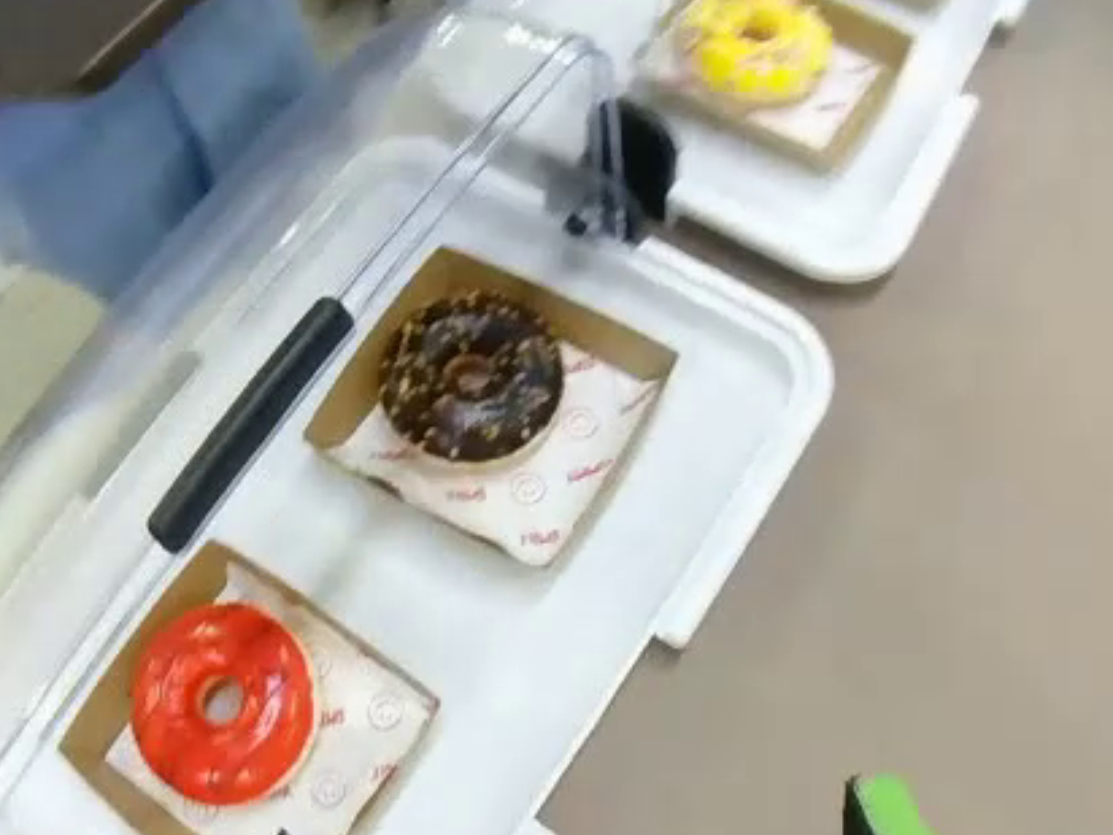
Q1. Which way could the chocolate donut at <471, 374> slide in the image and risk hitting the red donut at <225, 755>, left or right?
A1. left

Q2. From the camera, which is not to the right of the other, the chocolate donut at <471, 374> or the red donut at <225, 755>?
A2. the red donut

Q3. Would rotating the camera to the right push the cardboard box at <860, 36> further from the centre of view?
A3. no

